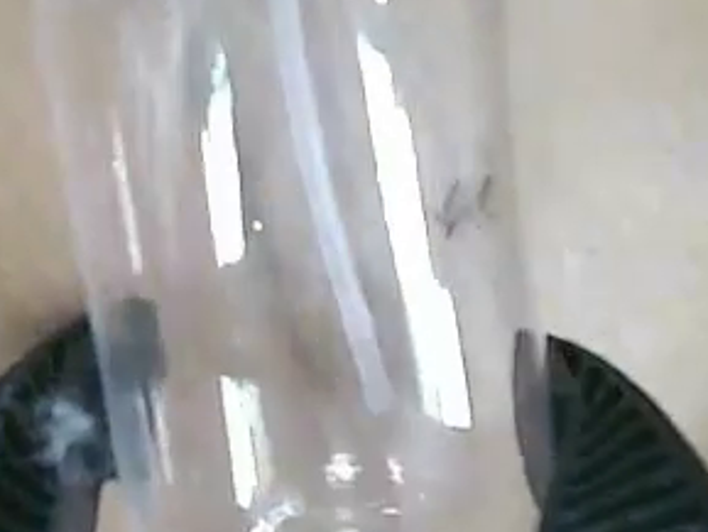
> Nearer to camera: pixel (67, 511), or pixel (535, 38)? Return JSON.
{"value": "pixel (67, 511)"}
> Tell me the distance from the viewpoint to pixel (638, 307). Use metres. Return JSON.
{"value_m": 0.14}
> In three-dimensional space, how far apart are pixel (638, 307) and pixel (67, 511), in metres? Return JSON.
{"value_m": 0.08}
